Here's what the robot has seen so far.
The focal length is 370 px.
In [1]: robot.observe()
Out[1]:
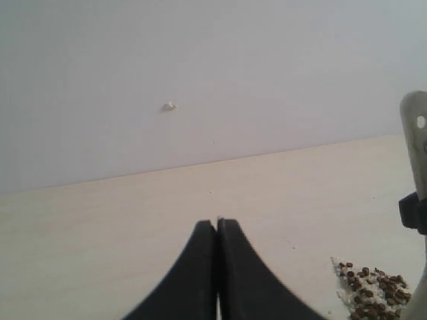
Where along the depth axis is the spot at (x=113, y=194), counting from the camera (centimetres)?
64.4 cm

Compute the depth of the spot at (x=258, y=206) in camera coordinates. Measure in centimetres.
58.8 cm

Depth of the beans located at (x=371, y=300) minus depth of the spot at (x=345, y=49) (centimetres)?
-33.6 cm

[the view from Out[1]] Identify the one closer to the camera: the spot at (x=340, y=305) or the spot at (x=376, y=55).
the spot at (x=340, y=305)

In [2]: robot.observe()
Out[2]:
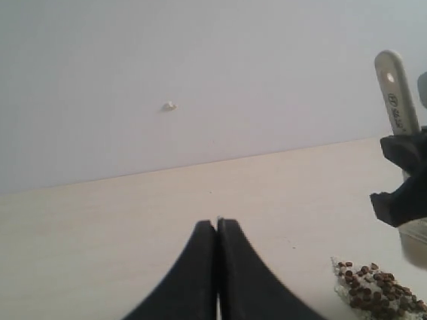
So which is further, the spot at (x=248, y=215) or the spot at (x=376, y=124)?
the spot at (x=376, y=124)

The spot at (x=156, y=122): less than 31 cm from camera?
no

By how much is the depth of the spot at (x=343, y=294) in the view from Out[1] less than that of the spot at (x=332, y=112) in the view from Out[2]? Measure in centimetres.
38.3 cm

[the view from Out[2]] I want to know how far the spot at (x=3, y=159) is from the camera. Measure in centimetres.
63.5 cm

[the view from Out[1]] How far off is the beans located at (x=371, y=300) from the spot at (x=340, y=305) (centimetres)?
3.6 cm

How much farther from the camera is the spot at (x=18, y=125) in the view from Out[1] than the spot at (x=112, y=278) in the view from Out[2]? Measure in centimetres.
17.0 cm

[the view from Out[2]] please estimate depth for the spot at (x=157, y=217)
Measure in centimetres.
57.0 cm

